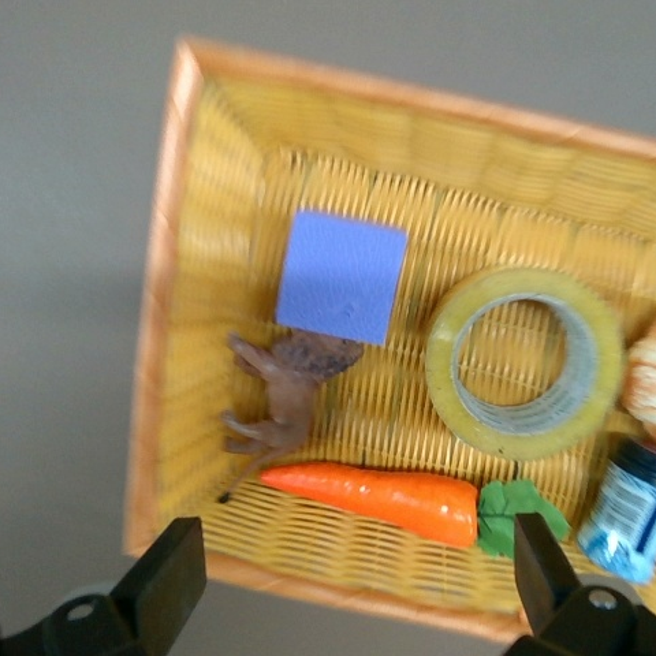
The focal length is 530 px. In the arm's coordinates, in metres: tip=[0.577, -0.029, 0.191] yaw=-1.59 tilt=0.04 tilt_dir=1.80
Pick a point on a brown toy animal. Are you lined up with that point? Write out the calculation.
Brown toy animal: pixel (283, 390)
Where the gripper would land: (387, 385)
Offset right in the picture ≈ -0.062 m
Offset up in the picture ≈ 0.004 m
Picture right, in the arm's axes = (cos(yaw), sin(yaw)) = (cos(-1.59), sin(-1.59)) = (-0.019, -1.000)
Picture up, in the arm's axes = (-sin(yaw), cos(yaw)) = (1.000, -0.019)
Move = offset right * picture right + offset up * picture up = -0.062 * (-0.019, -1.000) + 0.004 * (1.000, -0.019) = (0.005, 0.062) m
Goal = tip + move = (0.577, -0.029) + (0.005, 0.062) = (0.582, 0.033) m
Length of the move = sqrt(0.005^2 + 0.062^2) = 0.062 m
Lined up (within 0.02 m)? 0.062 >= 0.02, so no
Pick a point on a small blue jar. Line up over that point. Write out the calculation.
Small blue jar: pixel (634, 509)
Where the gripper would land: (387, 385)
Offset right in the picture ≈ 0.148 m
Offset up in the picture ≈ -0.068 m
Picture right, in the arm's axes = (cos(yaw), sin(yaw)) = (cos(-1.59), sin(-1.59)) = (-0.019, -1.000)
Picture up, in the arm's axes = (-sin(yaw), cos(yaw)) = (1.000, -0.019)
Move = offset right * picture right + offset up * picture up = 0.148 * (-0.019, -1.000) + (-0.068) * (1.000, -0.019) = (-0.071, -0.147) m
Goal = tip + move = (0.577, -0.029) + (-0.071, -0.147) = (0.506, -0.176) m
Length of the move = sqrt((-0.071)^2 + (-0.147)^2) = 0.163 m
Lined up before moving (within 0.02 m)? 0.163 >= 0.02, so no
